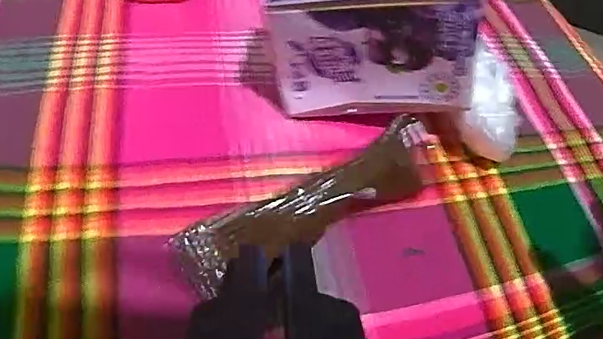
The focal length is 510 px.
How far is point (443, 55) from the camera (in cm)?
16.0
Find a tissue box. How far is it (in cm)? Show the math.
Location: (376, 30)
Edges: (269, 34), (478, 25)
Size in the image = sqrt((478 - 269)^2 + (34 - 25)^2) = 209 px
Physical size ≈ 6.8 cm
Depth = focal length * physical size / size in the image = 510 * 6.8 / 209 = 16.6 cm
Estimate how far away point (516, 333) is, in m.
0.139
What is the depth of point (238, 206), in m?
0.159
